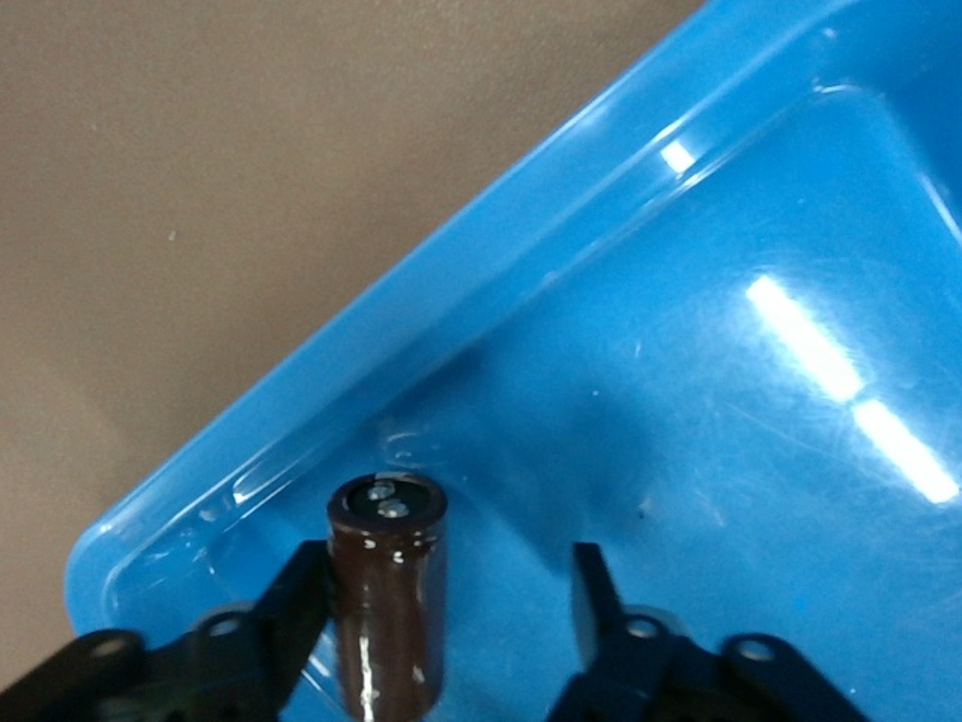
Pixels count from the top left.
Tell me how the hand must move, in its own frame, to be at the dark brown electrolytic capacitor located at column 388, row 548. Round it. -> 0.01 metres left, 0.03 metres up, 0.04 metres back
